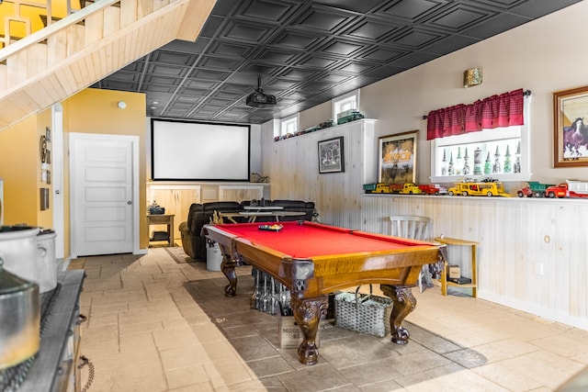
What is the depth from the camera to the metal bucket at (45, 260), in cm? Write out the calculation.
Edges: (46, 228), (48, 292)
Real span across the view ≈ 17.8 cm
Span in the image = √((48 − 46)² + (292 − 228)²) = 64 px
Focal length ≈ 400 px
Depth = focal length × real span ÷ span in the image = 400 × 17.8 ÷ 64 = 111.2 cm
